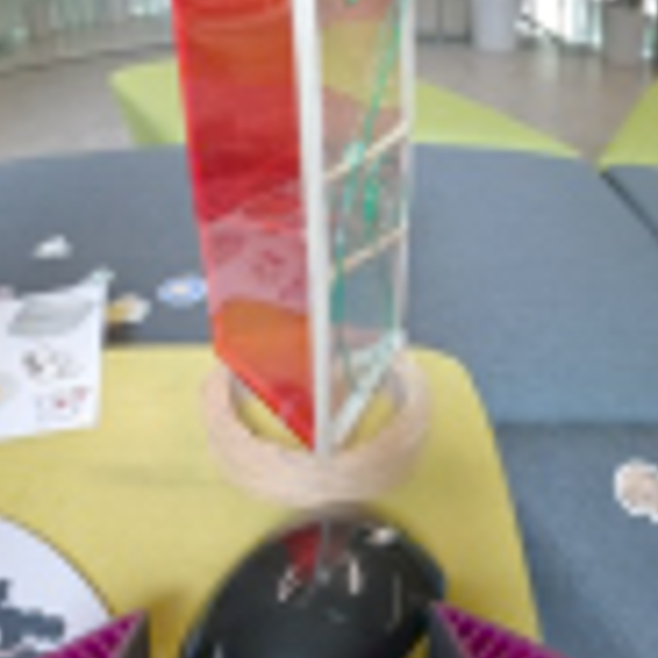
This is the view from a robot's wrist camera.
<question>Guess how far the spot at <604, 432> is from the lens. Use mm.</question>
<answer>Approximately 352mm.</answer>
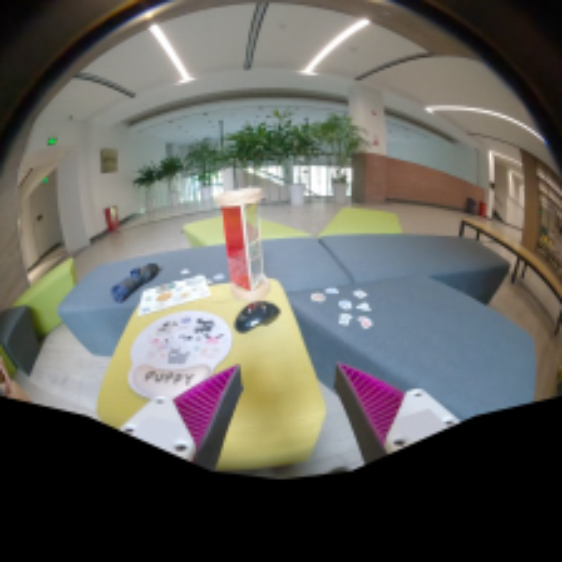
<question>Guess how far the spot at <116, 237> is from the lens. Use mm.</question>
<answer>Approximately 3335mm.</answer>
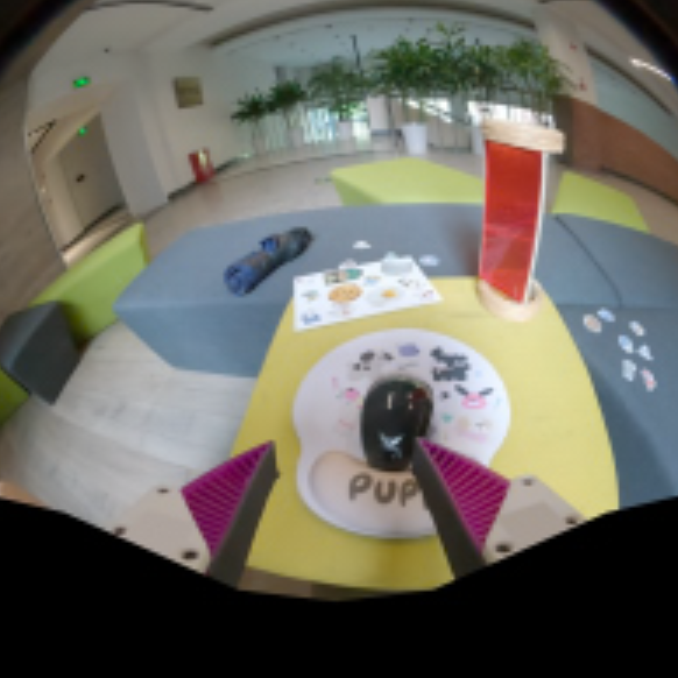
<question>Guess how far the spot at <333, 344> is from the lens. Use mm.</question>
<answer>Approximately 387mm.</answer>
